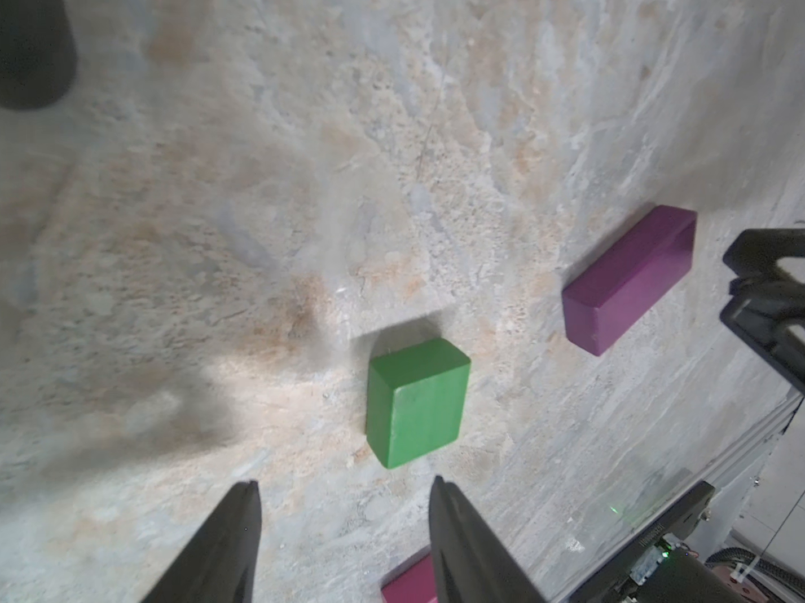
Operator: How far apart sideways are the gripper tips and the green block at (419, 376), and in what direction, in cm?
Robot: My estimate is 2.1 cm right.
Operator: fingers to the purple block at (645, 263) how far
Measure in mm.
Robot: Close to 136 mm.
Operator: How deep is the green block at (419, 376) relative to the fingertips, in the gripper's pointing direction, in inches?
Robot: Close to 0.9 in.
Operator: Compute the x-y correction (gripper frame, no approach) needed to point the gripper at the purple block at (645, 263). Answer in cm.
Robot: Move 11.4 cm right and 2.9 cm up.
